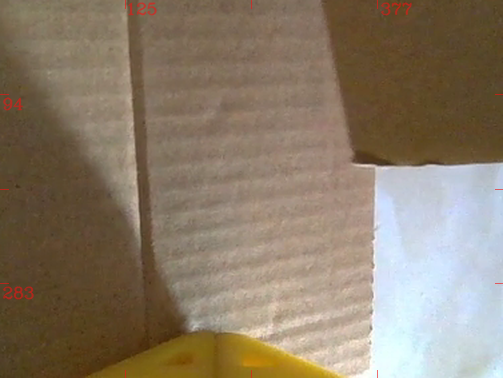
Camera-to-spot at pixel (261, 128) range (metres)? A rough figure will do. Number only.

0.10

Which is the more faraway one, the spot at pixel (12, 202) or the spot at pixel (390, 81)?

spot at pixel (390, 81)

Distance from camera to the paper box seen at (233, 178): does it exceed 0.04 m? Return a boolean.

True

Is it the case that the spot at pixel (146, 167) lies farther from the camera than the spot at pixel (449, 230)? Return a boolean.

False

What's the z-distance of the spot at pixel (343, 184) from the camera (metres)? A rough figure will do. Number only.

0.11

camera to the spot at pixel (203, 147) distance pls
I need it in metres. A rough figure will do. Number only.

0.09

